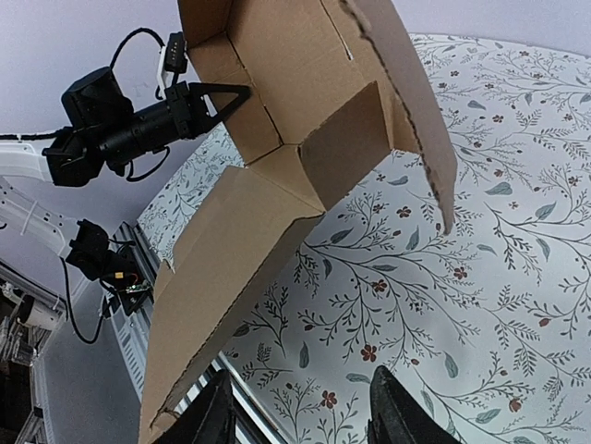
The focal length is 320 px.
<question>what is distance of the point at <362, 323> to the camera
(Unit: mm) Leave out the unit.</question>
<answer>314</answer>
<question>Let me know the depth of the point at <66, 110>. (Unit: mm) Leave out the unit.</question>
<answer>292</answer>
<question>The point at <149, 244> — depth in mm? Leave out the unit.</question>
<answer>611</answer>
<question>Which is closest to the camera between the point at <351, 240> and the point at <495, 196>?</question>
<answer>point at <495, 196></answer>
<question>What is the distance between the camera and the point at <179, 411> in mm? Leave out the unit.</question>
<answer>338</answer>
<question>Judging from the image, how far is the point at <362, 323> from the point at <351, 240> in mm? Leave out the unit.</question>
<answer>107</answer>
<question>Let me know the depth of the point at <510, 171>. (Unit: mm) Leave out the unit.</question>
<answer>315</answer>
